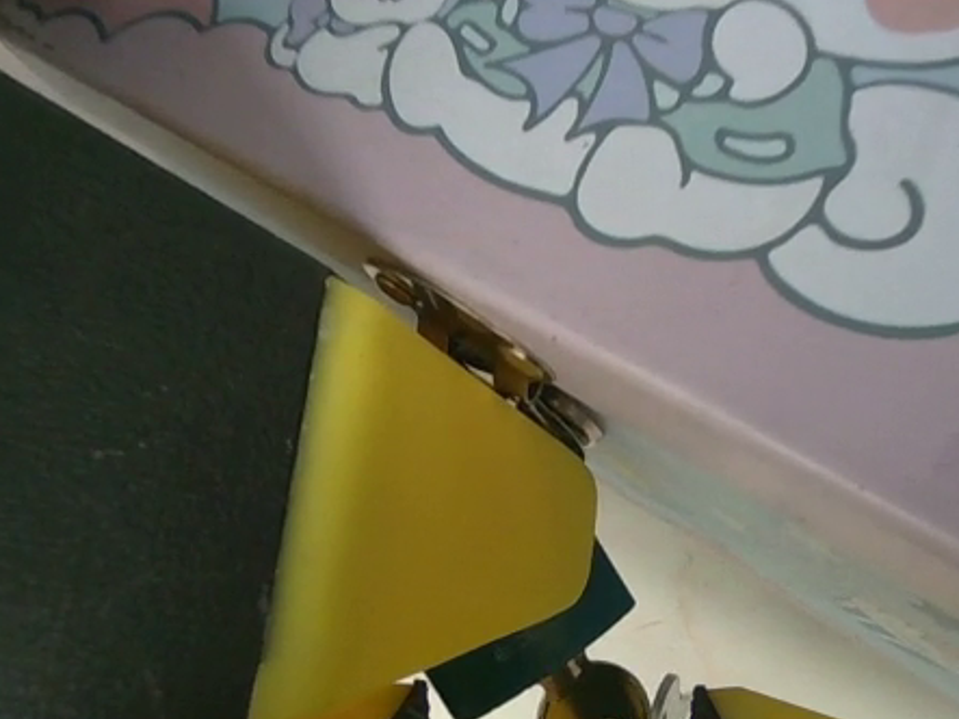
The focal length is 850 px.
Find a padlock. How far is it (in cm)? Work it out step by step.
Position in the image: (533, 650)
Edges: (447, 706), (620, 576)
Apparent size = √((620 - 447)² + (706 - 576)²) = 216 px
Real size ≈ 2.5 cm
Distance = focal length · real size / apparent size = 850 · 2.5 / 216 = 9.8 cm
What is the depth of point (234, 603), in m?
0.064
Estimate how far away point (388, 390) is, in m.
0.068
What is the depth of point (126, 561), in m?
0.062
